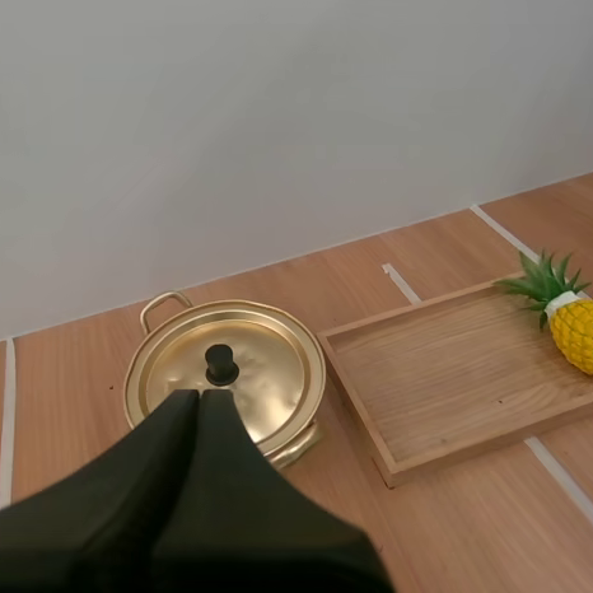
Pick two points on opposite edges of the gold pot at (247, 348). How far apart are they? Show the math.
True size ≈ 16.7 cm
Opposite edges: (136, 354), (321, 397)
Size in the image = √((321 - 136)² + (397 - 354)²) = 190 px
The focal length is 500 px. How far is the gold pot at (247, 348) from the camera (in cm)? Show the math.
Depth = focal length · true size / size in the image = 500 · 16.7 / 190 = 43.9 cm
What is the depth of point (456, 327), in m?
0.513
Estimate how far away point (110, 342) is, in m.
0.561
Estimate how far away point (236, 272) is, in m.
0.623
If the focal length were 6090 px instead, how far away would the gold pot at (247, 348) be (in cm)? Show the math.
Depth = focal length · true size / size in the image = 6090 · 16.7 / 190 = 535.3 cm
